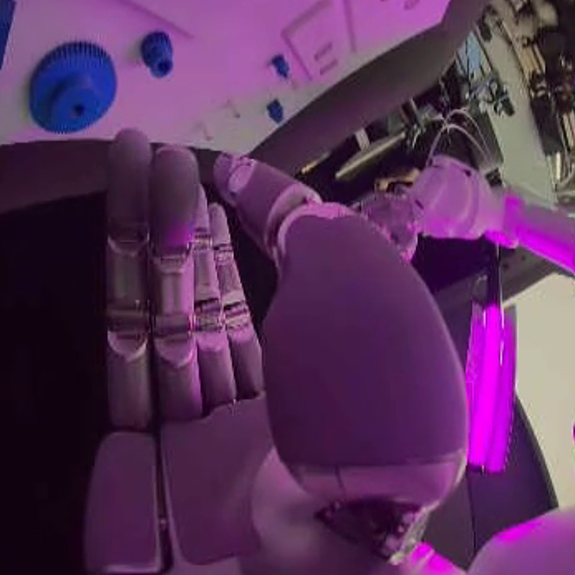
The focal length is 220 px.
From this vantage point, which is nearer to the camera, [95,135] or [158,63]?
[158,63]

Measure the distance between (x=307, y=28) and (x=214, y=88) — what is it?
103 mm

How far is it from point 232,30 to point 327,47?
11.7 cm

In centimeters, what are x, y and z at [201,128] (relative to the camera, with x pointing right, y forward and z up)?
(-10.3, 22.9, 15.3)

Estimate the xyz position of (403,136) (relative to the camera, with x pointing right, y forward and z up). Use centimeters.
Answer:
(83.0, 131.6, 83.1)

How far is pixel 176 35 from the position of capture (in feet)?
0.343

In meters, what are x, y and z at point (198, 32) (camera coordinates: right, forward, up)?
(-0.064, 0.112, 0.148)

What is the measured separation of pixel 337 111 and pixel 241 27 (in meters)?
0.334

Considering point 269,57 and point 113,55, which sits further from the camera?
point 269,57

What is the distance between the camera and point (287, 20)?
0.142 m

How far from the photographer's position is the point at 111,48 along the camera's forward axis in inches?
3.17

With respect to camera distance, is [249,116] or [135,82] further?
[249,116]

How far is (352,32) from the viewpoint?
0.178 meters

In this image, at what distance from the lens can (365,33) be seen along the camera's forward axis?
0.186 metres

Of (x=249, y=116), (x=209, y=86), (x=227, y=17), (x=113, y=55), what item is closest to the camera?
(x=113, y=55)

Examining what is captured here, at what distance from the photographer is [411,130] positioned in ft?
3.889

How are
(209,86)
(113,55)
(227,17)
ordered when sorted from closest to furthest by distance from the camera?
(113,55) < (227,17) < (209,86)

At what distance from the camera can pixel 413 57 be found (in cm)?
28.6

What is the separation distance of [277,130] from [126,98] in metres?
0.276

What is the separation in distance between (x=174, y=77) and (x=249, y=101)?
0.380 ft

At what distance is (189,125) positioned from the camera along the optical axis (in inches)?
8.28

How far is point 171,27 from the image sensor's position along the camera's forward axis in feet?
0.314

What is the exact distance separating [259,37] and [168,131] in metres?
0.125
